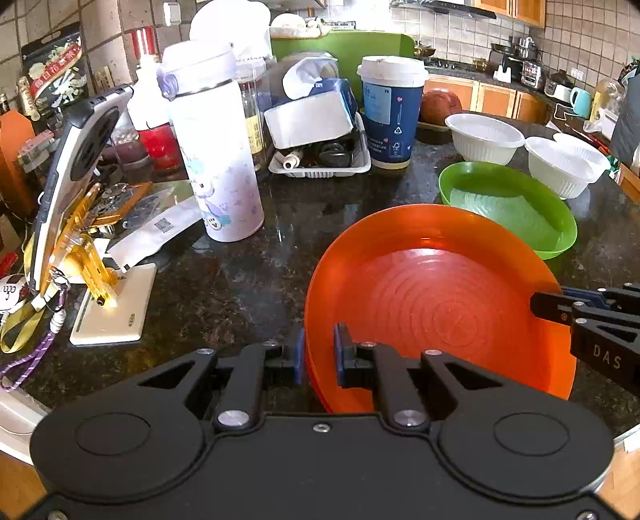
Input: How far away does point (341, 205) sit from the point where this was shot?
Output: Looks like 34.1 cm.
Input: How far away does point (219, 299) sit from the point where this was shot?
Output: Looks like 25.1 cm.
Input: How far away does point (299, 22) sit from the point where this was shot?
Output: Looks like 144.9 cm.
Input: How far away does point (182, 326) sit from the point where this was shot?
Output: Looks like 23.0 cm.
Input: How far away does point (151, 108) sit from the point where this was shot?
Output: Looks like 33.9 cm.
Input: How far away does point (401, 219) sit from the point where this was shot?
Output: Looks like 21.9 cm.
